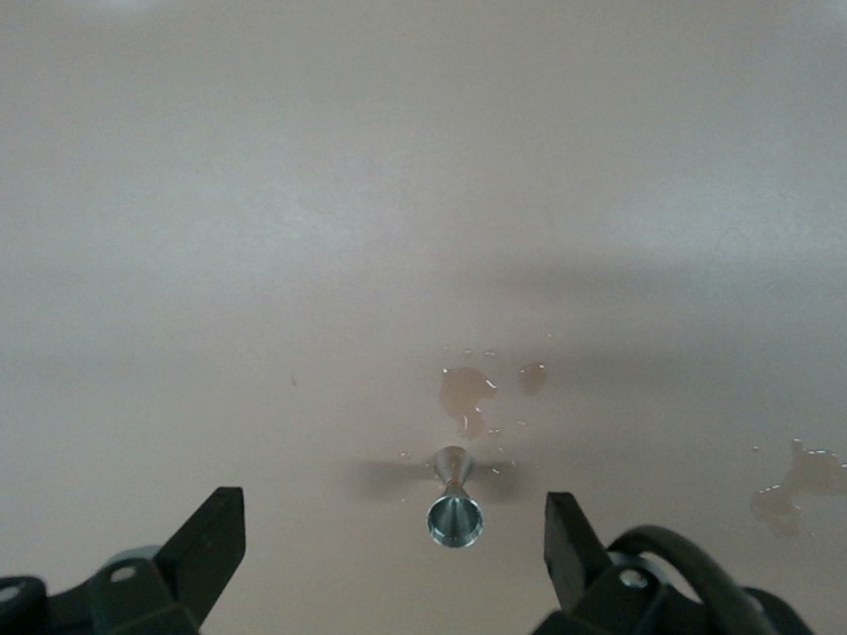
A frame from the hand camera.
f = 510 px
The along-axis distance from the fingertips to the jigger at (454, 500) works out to 274 mm.
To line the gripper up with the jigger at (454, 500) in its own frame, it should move 33 mm right and 117 mm down.
